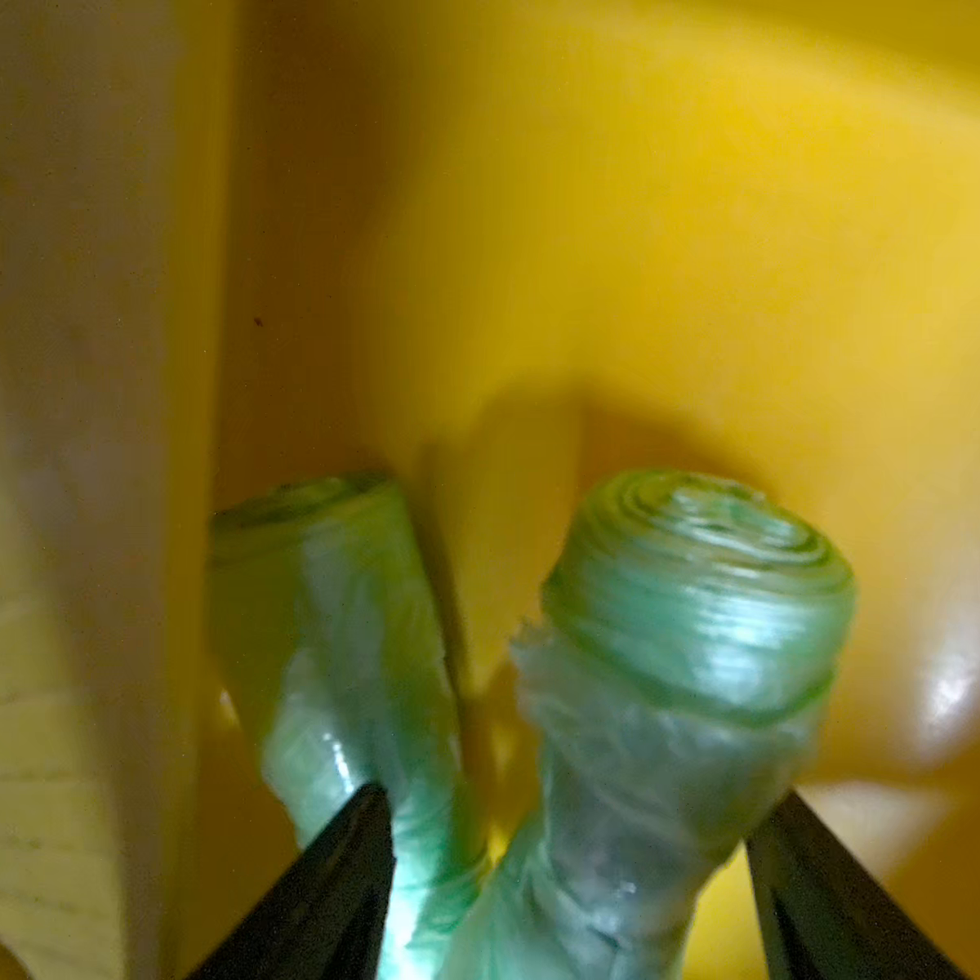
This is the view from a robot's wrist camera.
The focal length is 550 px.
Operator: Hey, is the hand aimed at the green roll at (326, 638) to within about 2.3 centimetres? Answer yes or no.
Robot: No.
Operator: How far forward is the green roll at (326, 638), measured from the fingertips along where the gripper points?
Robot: 11 millimetres from the fingertips.
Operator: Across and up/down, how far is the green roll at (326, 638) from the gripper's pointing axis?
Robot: It's 40 millimetres left and 26 millimetres up.
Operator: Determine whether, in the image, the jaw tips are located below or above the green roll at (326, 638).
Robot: In the image, the jaw tips are below the green roll at (326, 638).
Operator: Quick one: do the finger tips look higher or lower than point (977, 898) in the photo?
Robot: The finger tips are higher in the photo.
